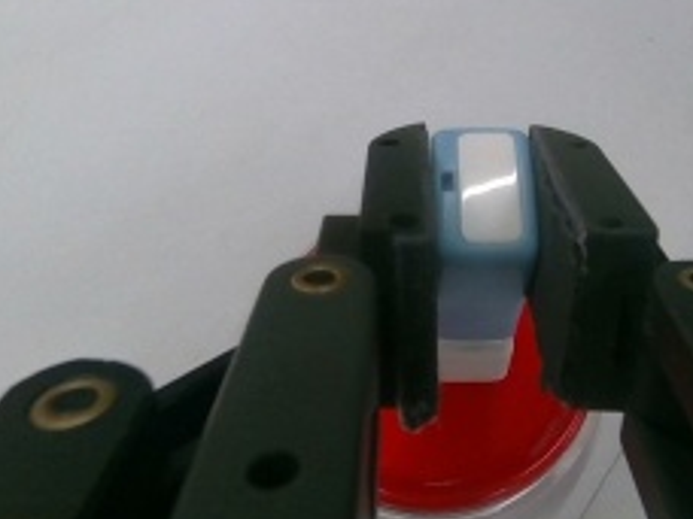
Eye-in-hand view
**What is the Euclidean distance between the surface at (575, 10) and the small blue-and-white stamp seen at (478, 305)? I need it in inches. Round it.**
Estimated: 7 in.

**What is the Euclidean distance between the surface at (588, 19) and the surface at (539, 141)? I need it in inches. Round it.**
Estimated: 6 in.

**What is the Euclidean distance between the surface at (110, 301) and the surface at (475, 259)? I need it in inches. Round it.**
Estimated: 5 in.

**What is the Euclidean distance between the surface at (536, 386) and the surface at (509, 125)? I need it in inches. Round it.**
Estimated: 4 in.

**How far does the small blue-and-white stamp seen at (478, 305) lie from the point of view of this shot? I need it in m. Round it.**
About 0.10 m.

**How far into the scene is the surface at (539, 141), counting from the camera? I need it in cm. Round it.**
It's 10 cm away.

